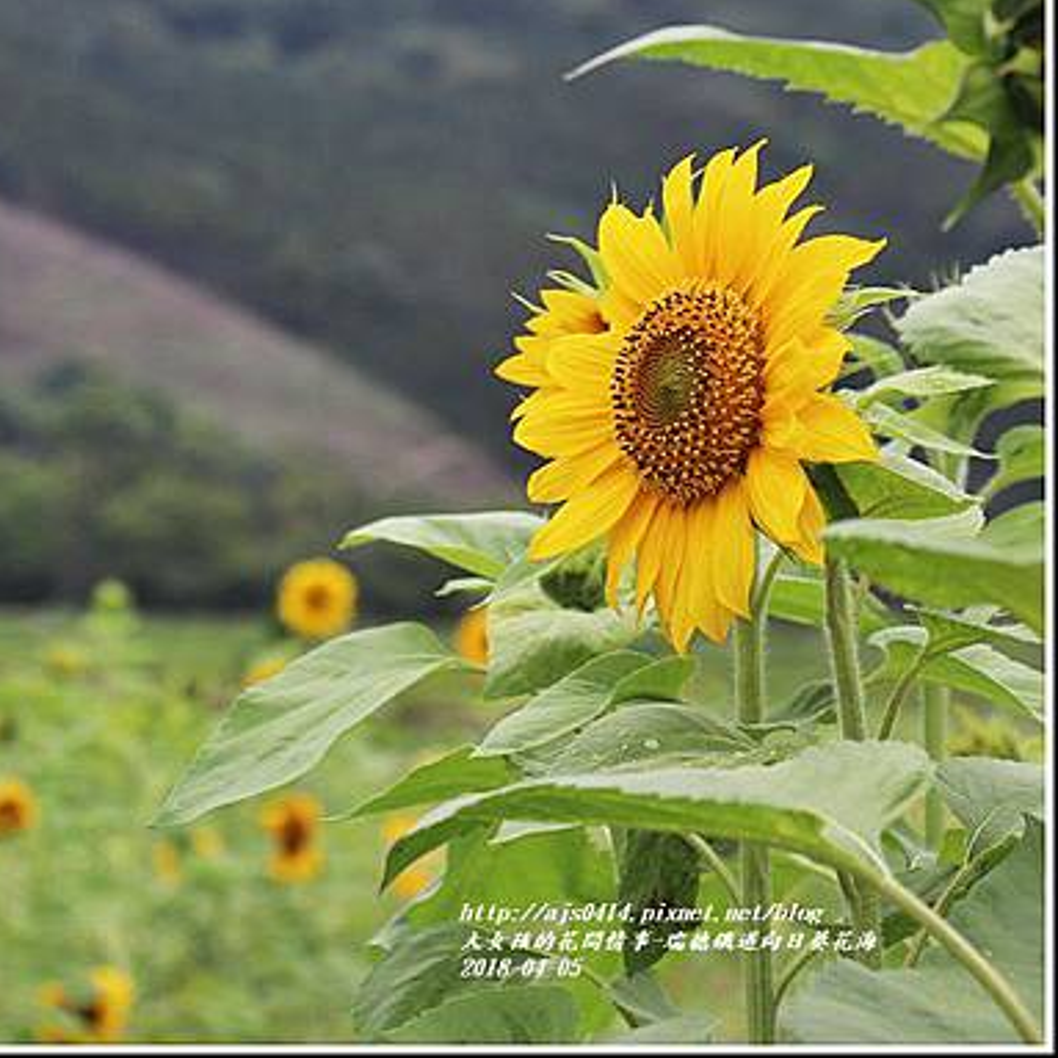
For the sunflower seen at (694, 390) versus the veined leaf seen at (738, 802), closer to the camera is the veined leaf.
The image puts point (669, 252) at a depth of 1024 mm.
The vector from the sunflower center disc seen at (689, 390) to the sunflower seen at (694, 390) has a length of 2 mm.
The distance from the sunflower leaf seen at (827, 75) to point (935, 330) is 98 mm.
